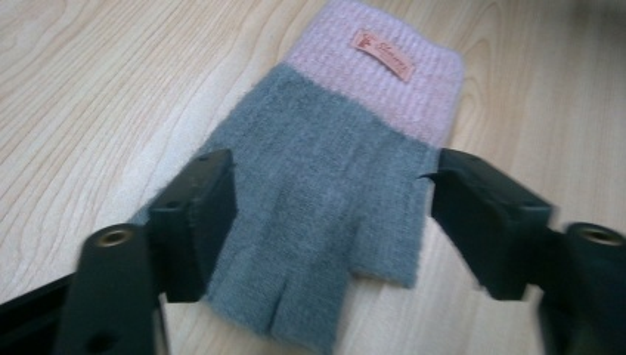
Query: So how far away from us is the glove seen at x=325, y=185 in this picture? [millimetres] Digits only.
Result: 138
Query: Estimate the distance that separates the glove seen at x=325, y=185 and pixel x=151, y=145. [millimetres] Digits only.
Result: 90
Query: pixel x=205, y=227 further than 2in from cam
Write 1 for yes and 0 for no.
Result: 1
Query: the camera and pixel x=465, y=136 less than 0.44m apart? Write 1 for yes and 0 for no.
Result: 1
